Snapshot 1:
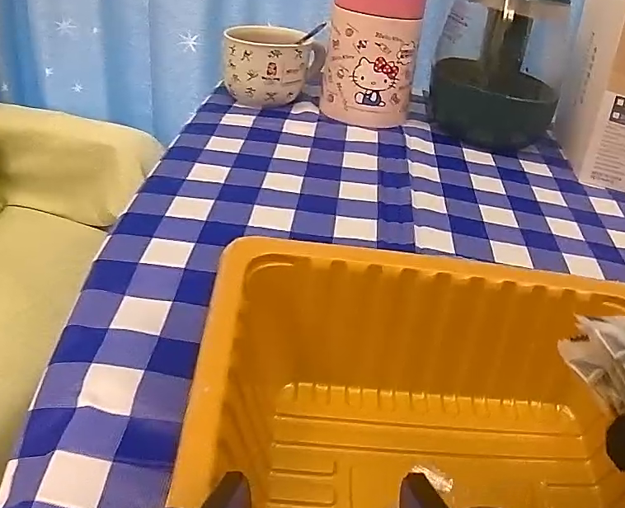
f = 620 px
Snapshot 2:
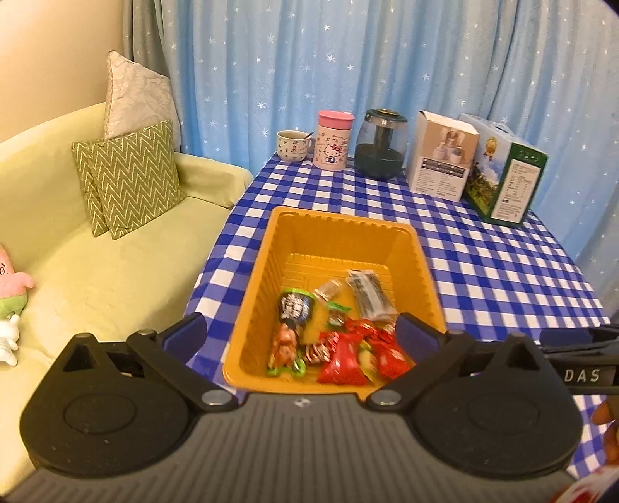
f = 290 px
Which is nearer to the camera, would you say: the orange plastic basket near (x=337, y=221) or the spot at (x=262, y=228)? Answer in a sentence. From the camera's viewpoint, the closer of the orange plastic basket near (x=337, y=221) and the spot at (x=262, y=228) is the orange plastic basket near (x=337, y=221).
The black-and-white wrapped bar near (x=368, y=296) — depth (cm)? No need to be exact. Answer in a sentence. Along the camera's viewing axis, the black-and-white wrapped bar near (x=368, y=296) is 36 centimeters out.
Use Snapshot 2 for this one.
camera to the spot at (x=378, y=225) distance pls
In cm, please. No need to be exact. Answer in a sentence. The range from the camera to the spot at (x=378, y=225) is 42 centimeters.
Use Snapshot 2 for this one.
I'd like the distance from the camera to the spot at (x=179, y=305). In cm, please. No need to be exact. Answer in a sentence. From where the picture was taken, the spot at (x=179, y=305) is about 83 centimeters away.
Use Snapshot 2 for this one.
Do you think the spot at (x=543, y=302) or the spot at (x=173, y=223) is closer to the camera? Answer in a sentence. Measured from the camera, the closer of the spot at (x=543, y=302) and the spot at (x=173, y=223) is the spot at (x=543, y=302).
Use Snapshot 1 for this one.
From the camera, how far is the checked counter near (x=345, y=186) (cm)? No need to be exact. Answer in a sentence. The checked counter near (x=345, y=186) appears at a camera distance of 47 centimeters.
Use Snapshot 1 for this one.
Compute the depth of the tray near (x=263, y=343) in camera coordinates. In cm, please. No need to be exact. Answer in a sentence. Seen from the camera, the tray near (x=263, y=343) lies at a depth of 27 centimeters.
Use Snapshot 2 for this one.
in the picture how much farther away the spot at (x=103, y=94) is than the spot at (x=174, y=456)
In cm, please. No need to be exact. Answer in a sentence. The spot at (x=103, y=94) sits deeper in the scene than the spot at (x=174, y=456), by 97 centimeters.
